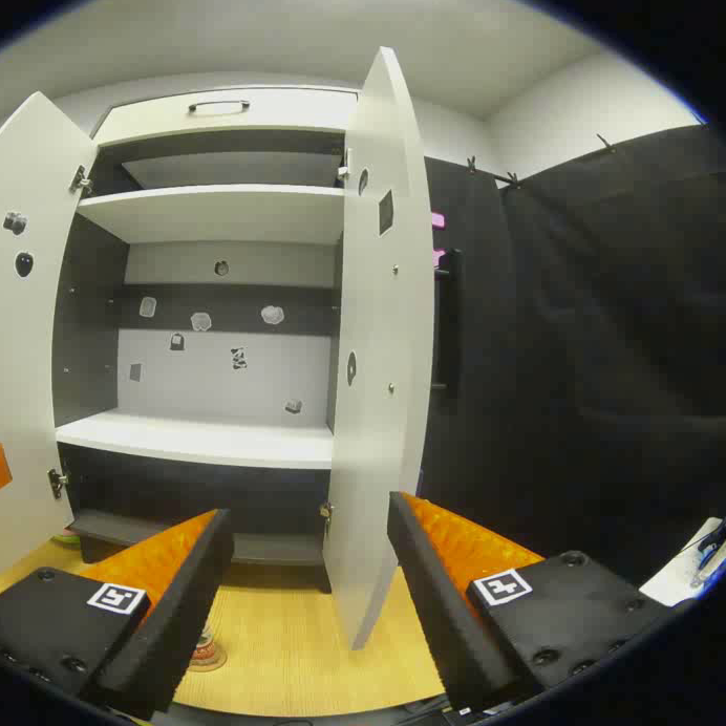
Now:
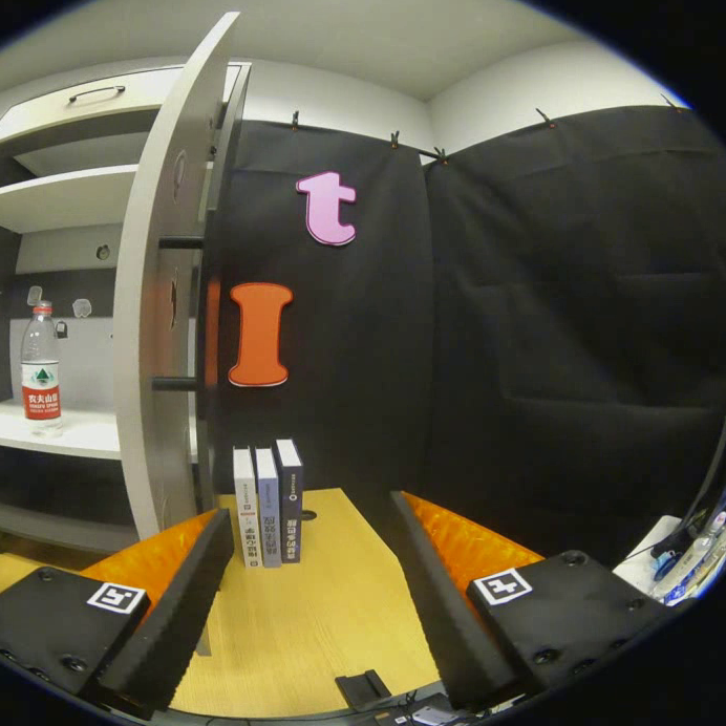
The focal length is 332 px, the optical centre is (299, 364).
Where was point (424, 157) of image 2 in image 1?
[499, 182]
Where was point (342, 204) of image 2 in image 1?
[435, 229]
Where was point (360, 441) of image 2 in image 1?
[449, 454]
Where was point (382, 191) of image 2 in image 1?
[465, 216]
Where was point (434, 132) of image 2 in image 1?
[498, 154]
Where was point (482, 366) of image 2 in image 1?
[559, 384]
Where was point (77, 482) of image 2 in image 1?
[184, 491]
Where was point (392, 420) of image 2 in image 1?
[479, 434]
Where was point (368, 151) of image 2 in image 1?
[450, 176]
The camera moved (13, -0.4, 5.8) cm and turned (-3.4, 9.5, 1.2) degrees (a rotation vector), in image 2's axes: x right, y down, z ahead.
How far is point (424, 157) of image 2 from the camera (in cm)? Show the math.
Same point in image 1: (499, 182)
Lens distortion: too large to triangulate
Estimated depth ~ 92.6 cm
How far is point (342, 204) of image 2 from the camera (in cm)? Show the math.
Same point in image 1: (435, 229)
Lens distortion: too large to triangulate
Estimated depth ~ 84.6 cm
